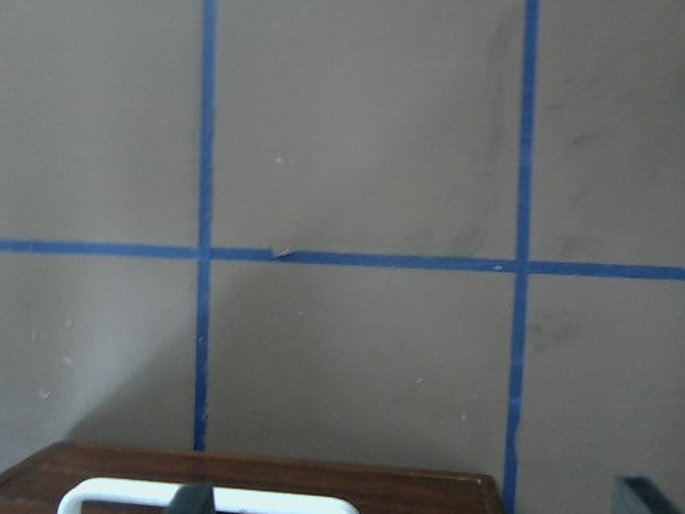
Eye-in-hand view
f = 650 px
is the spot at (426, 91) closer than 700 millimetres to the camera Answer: Yes
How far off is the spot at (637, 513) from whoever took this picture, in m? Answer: Estimated at 0.129 metres.
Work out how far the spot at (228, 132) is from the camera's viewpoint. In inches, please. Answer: Approximately 19.8 inches.
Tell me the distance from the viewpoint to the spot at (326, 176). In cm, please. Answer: The depth is 49.5 centimetres.
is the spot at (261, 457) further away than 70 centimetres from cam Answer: No
